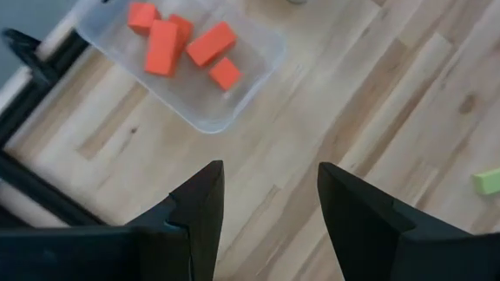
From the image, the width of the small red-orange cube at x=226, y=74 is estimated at 33 millimeters.
